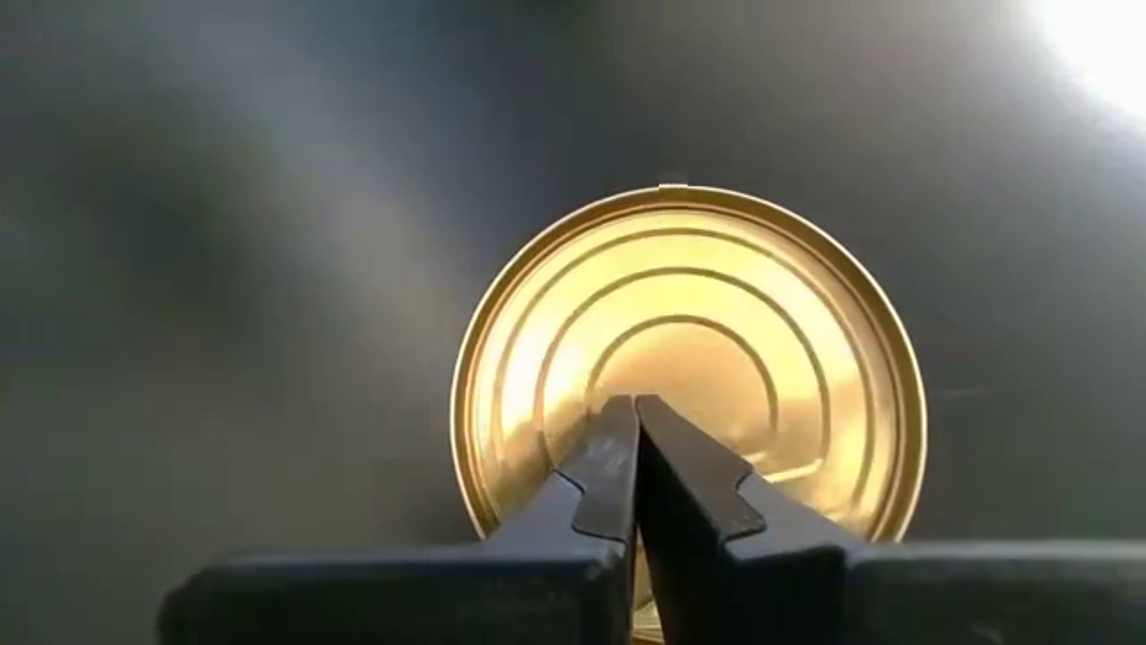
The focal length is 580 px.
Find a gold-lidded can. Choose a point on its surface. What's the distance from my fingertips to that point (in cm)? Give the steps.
Where the fingertips would meet: pixel (639, 425), depth: about 10.9 cm
Gold-lidded can: pixel (683, 296), depth: about 10.9 cm
Ahead = object depth - fingertip depth = 10.9 - 10.9 = 0.0 cm
Right of the fingertips: about 0.8 cm
Down from the fingertips: about -2.4 cm
Distance = sqrt(ahead^2 + right^2 + down^2) = sqrt(0.0^2 + 0.8^2 + (-2.4)^2) = 2.5 cm
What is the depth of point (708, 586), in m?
0.063
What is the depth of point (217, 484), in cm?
12.1
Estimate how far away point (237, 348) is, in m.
0.124
